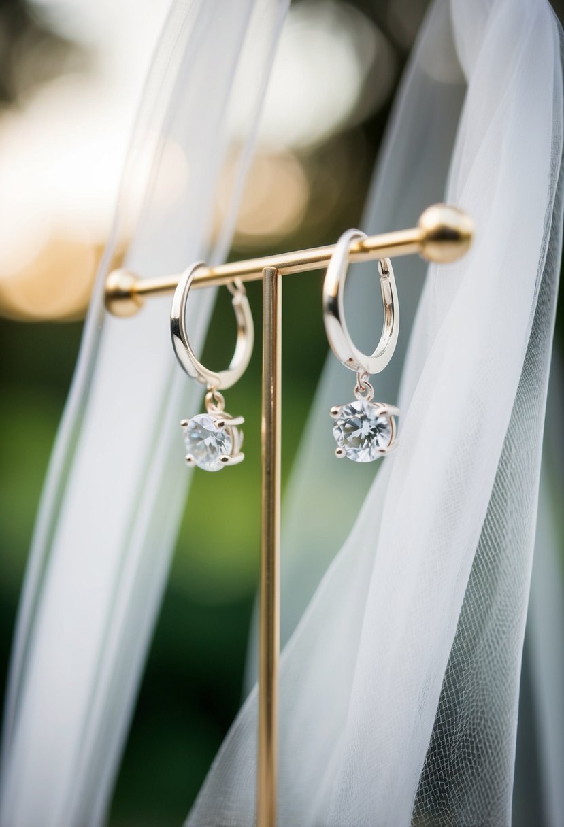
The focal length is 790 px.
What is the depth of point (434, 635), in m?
0.097
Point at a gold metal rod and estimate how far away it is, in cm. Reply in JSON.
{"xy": [421, 239], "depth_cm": 8.3}
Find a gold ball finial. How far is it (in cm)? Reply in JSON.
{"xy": [445, 233], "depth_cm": 8.2}
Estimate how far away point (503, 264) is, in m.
0.098
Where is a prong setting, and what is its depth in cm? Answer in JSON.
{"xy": [364, 428], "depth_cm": 8.7}
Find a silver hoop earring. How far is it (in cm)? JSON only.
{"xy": [361, 413], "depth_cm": 8.7}
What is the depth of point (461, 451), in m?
0.098
